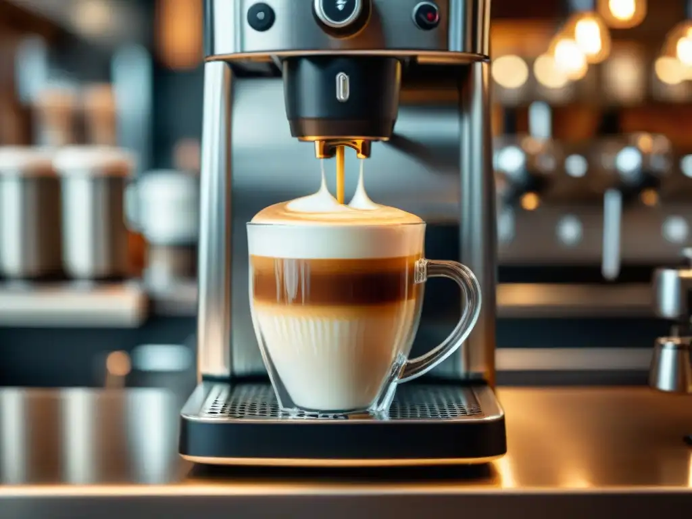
the glass mug range from camera - 638 millimeters.
nearer to lens (the drip tray near (x=343, y=434) / point (x=232, y=324)) - The drip tray near (x=343, y=434).
the drip tray grate depth - 666 millimeters.
larger camera distance the metal canister near (x=94, y=211) or point (x=361, y=409) - The metal canister near (x=94, y=211).
point (x=10, y=162) z-depth - 1466 millimeters.
d(the drip tray grate near (x=399, y=408), the glass mug near (x=347, y=311)) - 61 millimeters.
